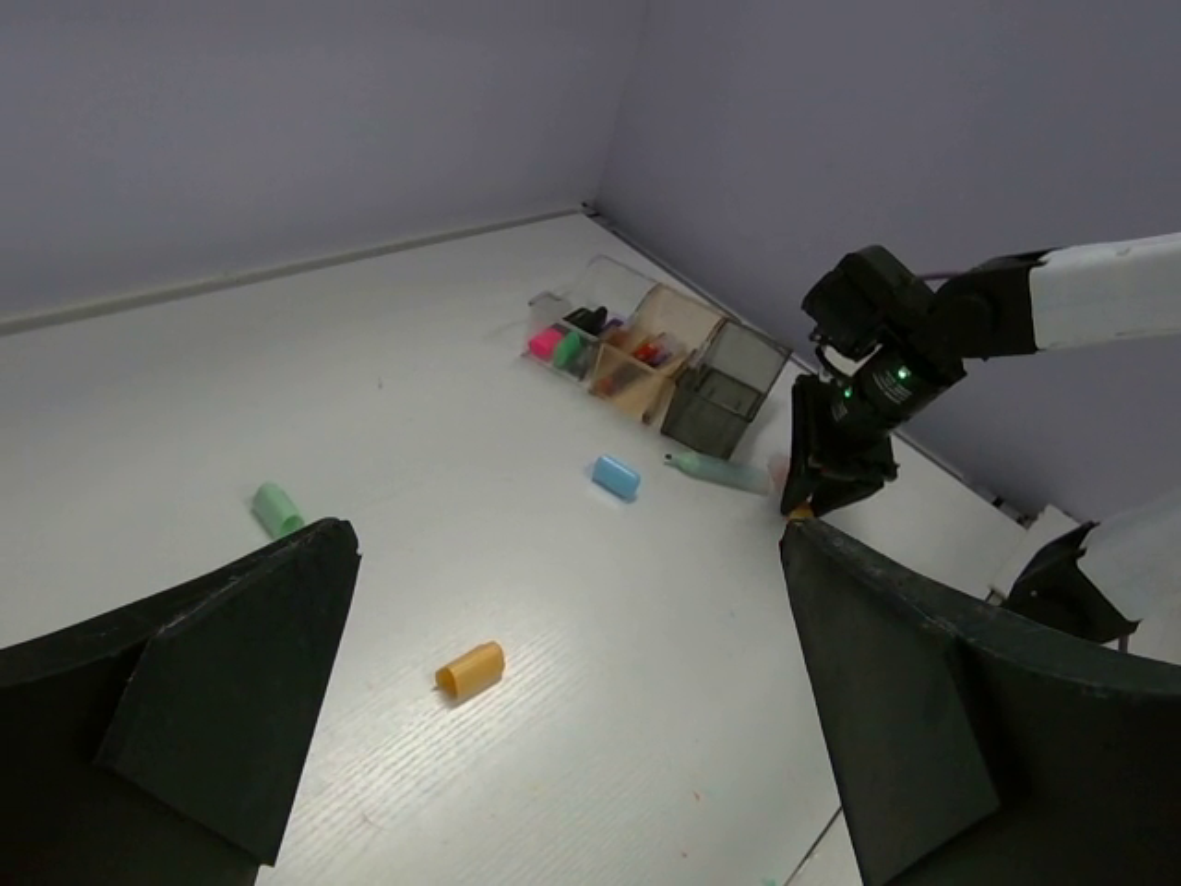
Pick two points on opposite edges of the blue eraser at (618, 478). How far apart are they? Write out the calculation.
Physical size: about 4.4 cm
Edge pixels: (594, 463), (637, 490)
Size in pixels = sqrt((637 - 594)^2 + (490 - 463)^2) = 51 px
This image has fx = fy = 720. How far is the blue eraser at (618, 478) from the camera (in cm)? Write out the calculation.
Depth = focal length * physical size / size in pixels = 720 * 4.4 / 51 = 62.1 cm
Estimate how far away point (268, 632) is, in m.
0.111
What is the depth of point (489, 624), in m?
0.509
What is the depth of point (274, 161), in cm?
69.7
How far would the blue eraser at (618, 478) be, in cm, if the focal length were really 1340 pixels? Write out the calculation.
Depth = focal length * physical size / size in pixels = 1340 * 4.4 / 51 = 115.6 cm
